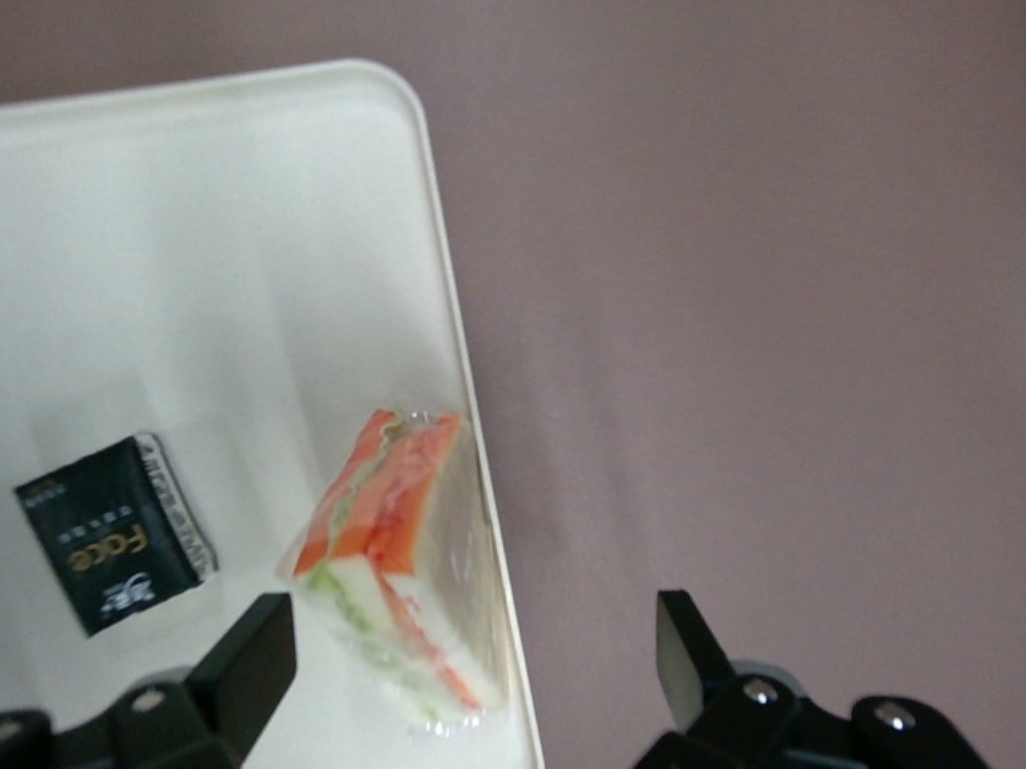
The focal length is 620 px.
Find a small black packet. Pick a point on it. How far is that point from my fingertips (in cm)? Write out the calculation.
Where the fingertips would meet: at (481, 597), depth ≈ 15.5 cm
Small black packet: at (119, 535), depth ≈ 26.2 cm
Forward = object depth - fingertip depth = 26.2 - 15.5 = 10.7 cm
Right of the fingertips ≈ -16.2 cm
Down from the fingertips ≈ 1.1 cm
Straight-line distance = sqrt(forward^2 + right^2 + down^2) = sqrt(10.7^2 + (-16.2)^2 + 1.1^2) = 19.4 cm
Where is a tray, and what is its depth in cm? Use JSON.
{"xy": [230, 287], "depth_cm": 29.2}
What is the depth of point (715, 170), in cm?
31.5
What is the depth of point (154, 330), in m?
0.29
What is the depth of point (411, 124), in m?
0.30
